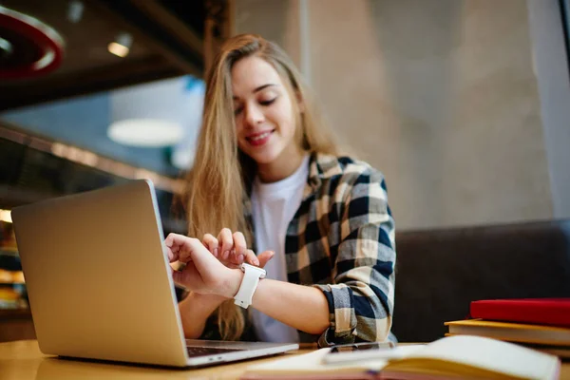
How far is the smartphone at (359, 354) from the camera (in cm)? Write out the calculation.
Edge pixels: (324, 356), (396, 350)
Actual size parallel to the image plane ≈ 7.4 cm
Apparent size = √((396 - 324)² + (356 - 350)²) = 72 px
Focal length ≈ 470 px
Distance from the camera = focal length × actual size / apparent size = 470 × 7.4 / 72 = 48.3 cm
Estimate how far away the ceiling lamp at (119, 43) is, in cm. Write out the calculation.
Edge pixels: (125, 33), (117, 56)
Actual size parallel to the image plane ≈ 22.5 cm
Apparent size = √((125 - 117)² + (56 - 33)²) = 24 px
Distance from the camera = focal length × actual size / apparent size = 470 × 22.5 / 24 = 440.6 cm
